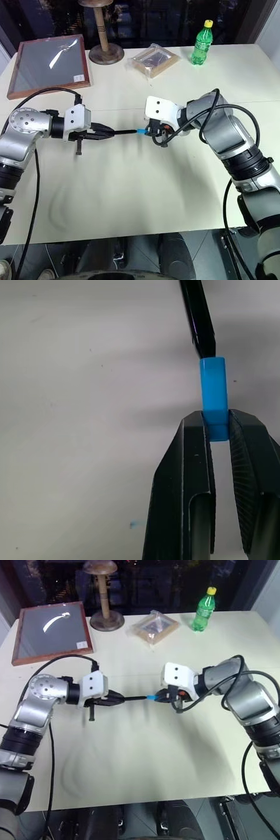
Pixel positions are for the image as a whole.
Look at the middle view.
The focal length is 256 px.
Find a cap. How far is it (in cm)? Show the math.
Pixel: (213, 391)
Edges: (211, 357), (217, 440)
Apparent size = sqrt((217 - 211)^2 + (440 - 357)^2) = 83 px
Physical size ≈ 3.3 cm
Depth = focal length * physical size / apparent size = 256 * 3.3 / 83 = 10.2 cm
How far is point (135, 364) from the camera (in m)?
0.179
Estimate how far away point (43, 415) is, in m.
0.163
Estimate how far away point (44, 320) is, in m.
0.181
